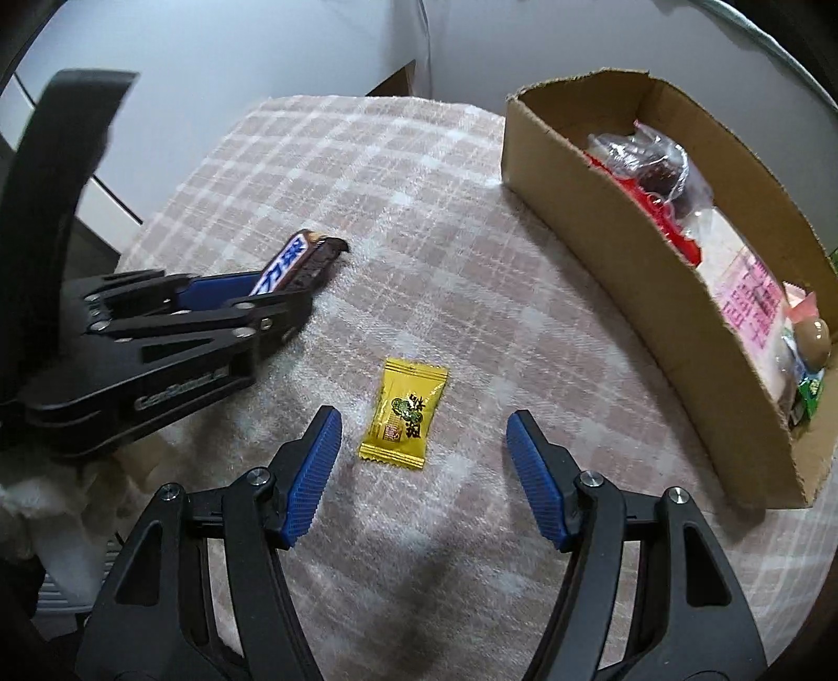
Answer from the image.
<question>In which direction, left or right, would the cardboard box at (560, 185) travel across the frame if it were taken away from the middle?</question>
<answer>Right</answer>
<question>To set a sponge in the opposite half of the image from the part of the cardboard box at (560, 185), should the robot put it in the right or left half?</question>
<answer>Left</answer>
